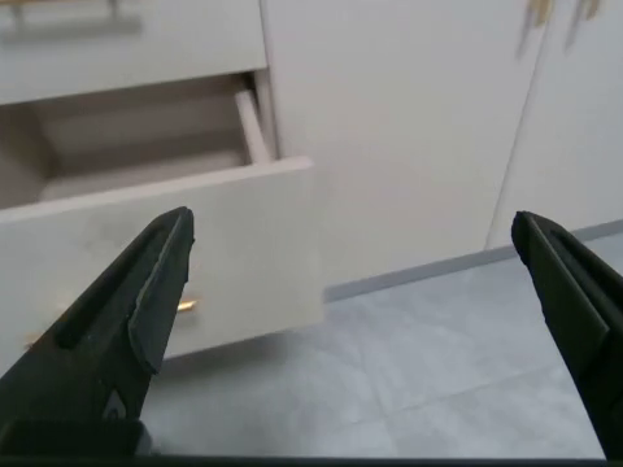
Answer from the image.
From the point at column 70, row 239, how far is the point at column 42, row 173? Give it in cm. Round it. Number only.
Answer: 33
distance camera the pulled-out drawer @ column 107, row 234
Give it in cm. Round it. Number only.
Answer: 30
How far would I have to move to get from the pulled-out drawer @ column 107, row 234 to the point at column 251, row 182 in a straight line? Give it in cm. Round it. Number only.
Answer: 11
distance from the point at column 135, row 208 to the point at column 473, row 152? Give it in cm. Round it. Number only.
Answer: 44
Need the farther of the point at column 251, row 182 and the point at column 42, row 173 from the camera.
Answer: point at column 42, row 173
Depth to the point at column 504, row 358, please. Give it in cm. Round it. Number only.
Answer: 65
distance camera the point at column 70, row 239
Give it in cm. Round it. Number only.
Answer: 30
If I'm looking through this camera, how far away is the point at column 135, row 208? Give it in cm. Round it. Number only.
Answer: 29
